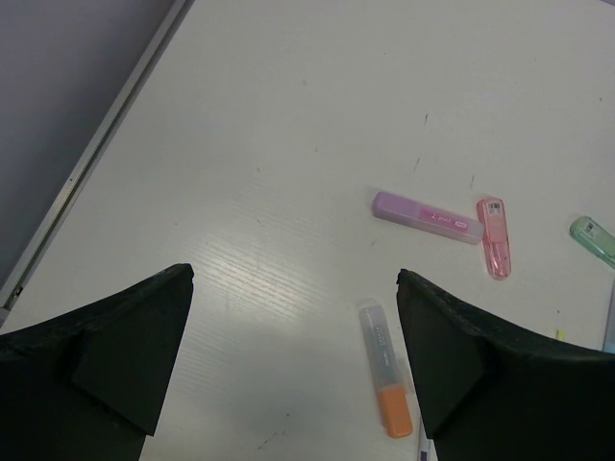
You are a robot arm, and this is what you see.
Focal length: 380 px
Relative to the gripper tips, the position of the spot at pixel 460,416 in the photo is lower.
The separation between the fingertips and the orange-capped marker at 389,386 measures 24.3 centimeters.
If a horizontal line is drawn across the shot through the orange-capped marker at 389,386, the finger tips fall above it.
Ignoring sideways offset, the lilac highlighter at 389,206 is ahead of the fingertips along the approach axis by 17.9 centimeters.
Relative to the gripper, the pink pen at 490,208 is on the right.
